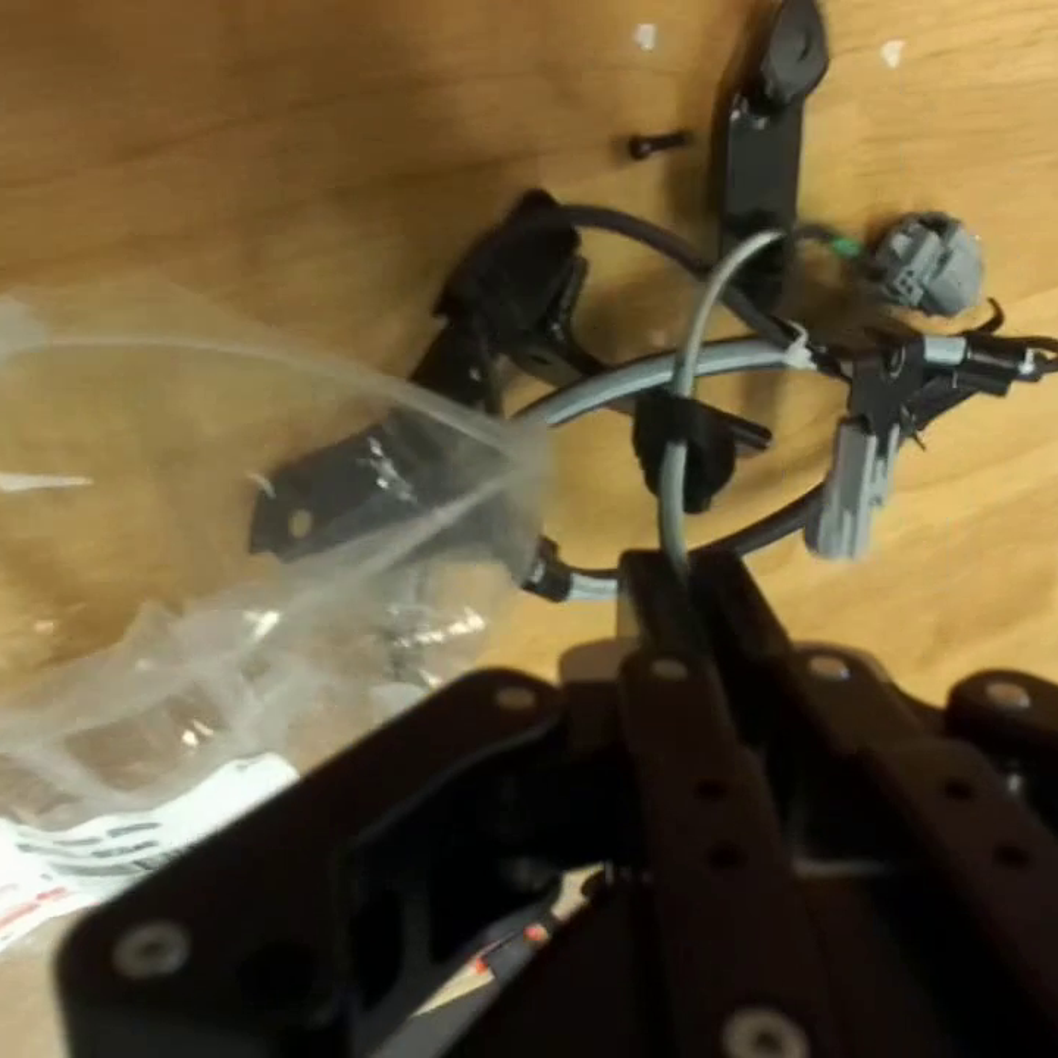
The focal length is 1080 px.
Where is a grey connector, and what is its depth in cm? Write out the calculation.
Pixel: (927, 259)
Edge pixels: (870, 264), (983, 264)
Size in pixels = 983 − 870 = 113 px
True size ≈ 3.3 cm
Distance from the camera = focal length × true size / size in pixels = 1080 × 3.3 / 113 = 31.5 cm
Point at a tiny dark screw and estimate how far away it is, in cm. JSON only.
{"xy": [647, 144], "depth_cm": 26.7}
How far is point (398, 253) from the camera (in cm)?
26.0
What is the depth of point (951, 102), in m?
0.30
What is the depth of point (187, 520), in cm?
27.5
